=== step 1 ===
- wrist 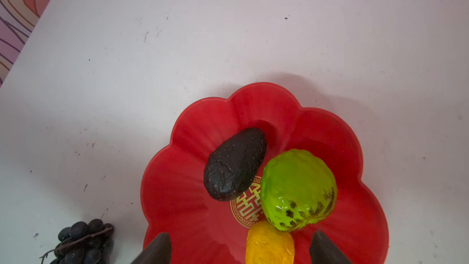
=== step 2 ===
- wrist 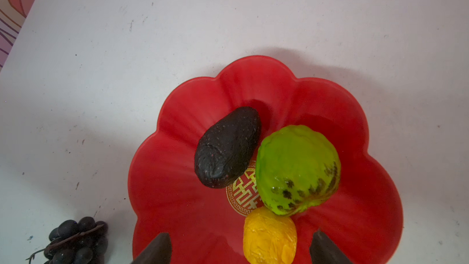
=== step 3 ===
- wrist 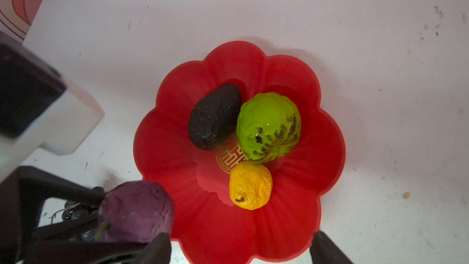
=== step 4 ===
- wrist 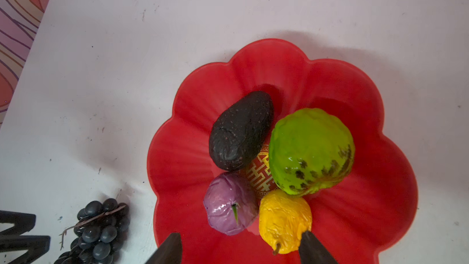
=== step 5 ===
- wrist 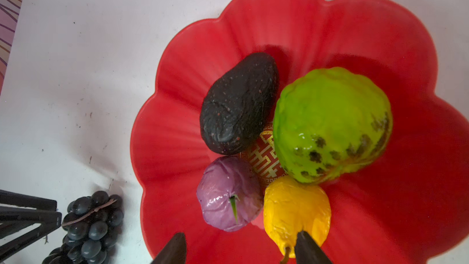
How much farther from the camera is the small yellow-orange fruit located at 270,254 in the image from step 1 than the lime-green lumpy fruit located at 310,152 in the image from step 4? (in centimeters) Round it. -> 3 cm.
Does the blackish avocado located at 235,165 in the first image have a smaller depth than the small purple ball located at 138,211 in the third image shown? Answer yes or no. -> No.
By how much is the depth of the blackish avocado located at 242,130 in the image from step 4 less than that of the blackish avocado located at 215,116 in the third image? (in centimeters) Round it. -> 4 cm.
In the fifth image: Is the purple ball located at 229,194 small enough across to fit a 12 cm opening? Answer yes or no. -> Yes.
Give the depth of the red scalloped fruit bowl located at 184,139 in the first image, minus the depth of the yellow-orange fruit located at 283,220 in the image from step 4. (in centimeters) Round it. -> 8 cm.
